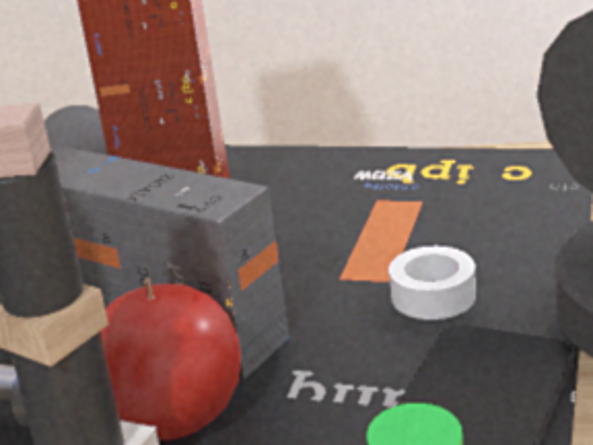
> By what amount is point <587, 283> deeper than point <25, 363>, in centimetres?
12.8 cm
> By what amount is point <589, 204> deeper than point <221, 303>, in centimetres?
14.4 cm
> By what amount is point <243, 310> deeper than point <19, 149>, in centimetres?
17.7 cm
> From where this photo was taken, how far away is point <180, 384>, in centimetres?
49.7 cm
